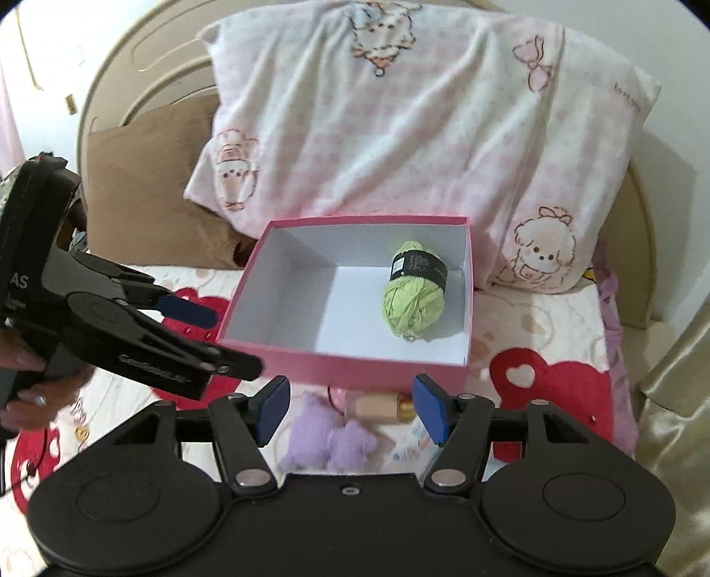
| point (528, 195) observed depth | 36 centimetres. |
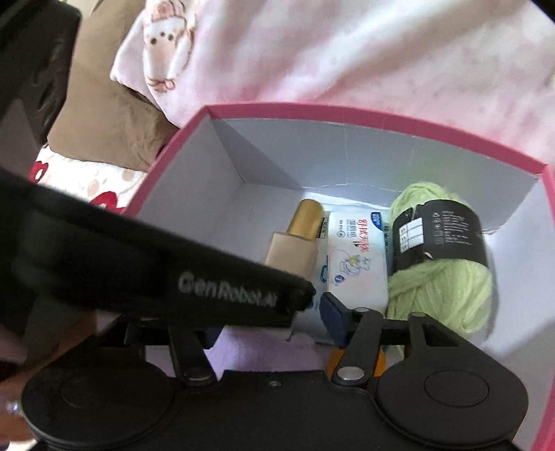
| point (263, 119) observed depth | 19 centimetres. |
